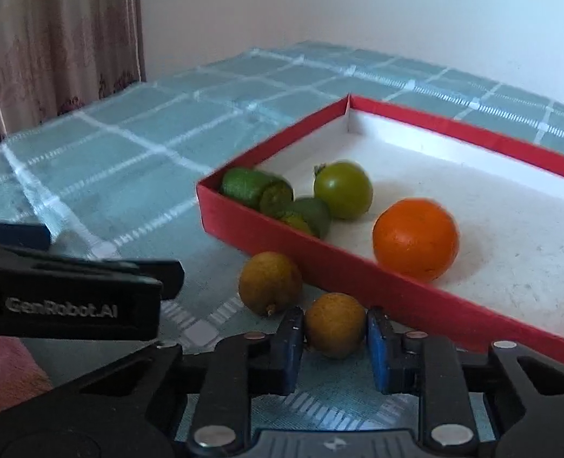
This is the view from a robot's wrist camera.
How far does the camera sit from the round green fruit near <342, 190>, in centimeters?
23.0 centimetres
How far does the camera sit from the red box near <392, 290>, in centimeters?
17.1 centimetres
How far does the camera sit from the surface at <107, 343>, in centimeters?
17.6 centimetres
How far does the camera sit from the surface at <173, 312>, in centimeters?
19.4 centimetres
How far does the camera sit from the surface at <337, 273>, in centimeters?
18.7 centimetres
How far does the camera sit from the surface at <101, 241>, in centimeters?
23.9 centimetres
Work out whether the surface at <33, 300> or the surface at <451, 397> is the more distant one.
The surface at <33, 300>
